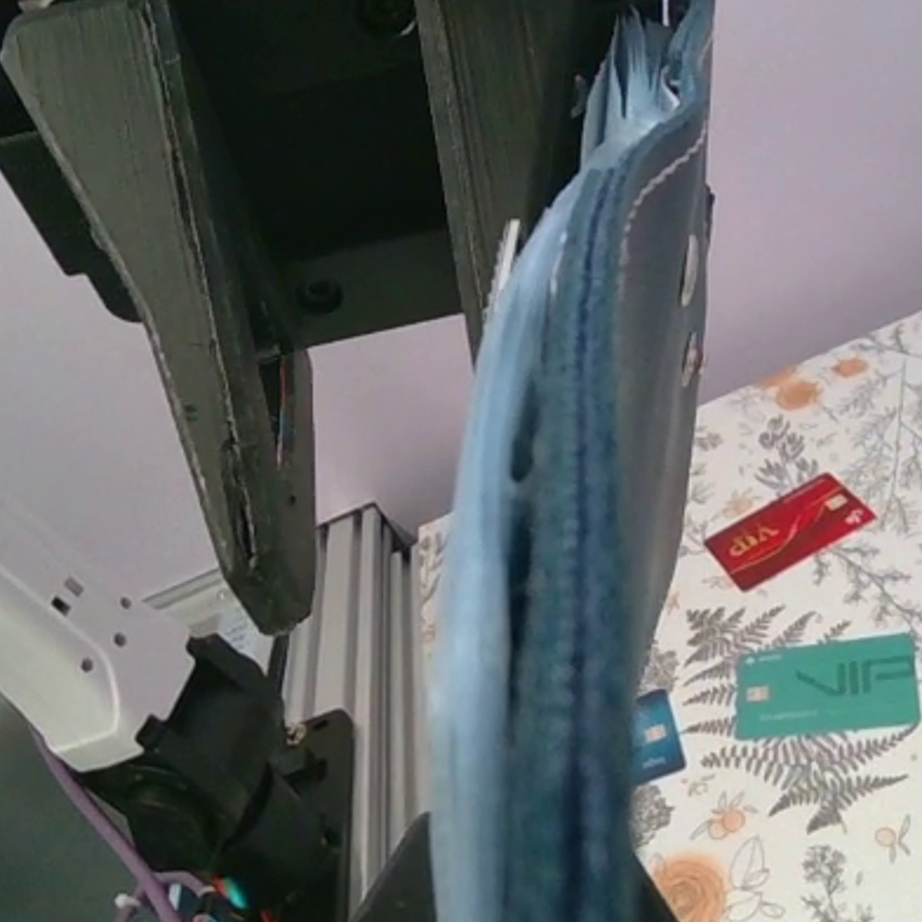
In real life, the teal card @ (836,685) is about 8 centimeters long.
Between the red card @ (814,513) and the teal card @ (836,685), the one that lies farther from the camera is the red card.
